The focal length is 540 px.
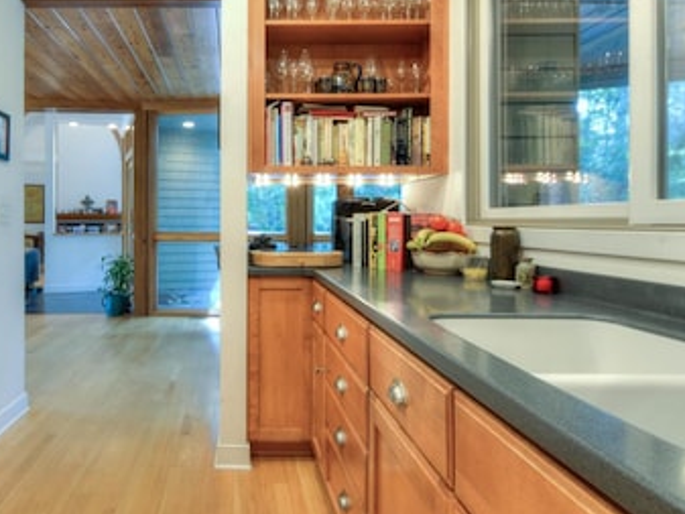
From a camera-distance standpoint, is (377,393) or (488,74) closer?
(377,393)

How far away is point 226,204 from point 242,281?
1.16 ft

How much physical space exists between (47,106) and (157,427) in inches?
173

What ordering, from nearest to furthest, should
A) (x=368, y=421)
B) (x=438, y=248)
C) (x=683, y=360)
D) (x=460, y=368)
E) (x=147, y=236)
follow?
(x=460, y=368) → (x=683, y=360) → (x=368, y=421) → (x=438, y=248) → (x=147, y=236)

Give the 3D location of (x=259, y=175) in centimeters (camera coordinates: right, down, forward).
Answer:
(-40, -38, 249)

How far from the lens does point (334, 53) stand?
281 centimetres

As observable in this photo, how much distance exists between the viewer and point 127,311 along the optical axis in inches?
227

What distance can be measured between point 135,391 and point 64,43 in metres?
2.83

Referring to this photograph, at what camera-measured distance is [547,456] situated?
68 centimetres

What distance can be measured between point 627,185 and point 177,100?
4.97 meters

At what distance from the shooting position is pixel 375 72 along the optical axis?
2797mm

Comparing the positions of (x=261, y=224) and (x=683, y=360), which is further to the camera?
(x=261, y=224)

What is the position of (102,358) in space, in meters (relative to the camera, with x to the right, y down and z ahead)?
(-1.91, 0.81, 4.03)

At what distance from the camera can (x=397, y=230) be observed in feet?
7.92

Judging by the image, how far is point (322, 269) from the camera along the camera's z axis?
247cm

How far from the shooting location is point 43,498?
1.97 metres

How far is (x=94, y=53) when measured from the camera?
4.23 metres

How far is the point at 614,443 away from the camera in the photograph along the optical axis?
59cm

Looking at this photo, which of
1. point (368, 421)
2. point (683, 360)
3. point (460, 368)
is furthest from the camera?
point (368, 421)

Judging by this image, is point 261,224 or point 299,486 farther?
point 261,224

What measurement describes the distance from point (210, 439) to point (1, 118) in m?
1.96

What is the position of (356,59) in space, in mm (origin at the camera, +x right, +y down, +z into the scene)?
(50, -1020, 2830)

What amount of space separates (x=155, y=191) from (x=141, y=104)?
3.20 ft
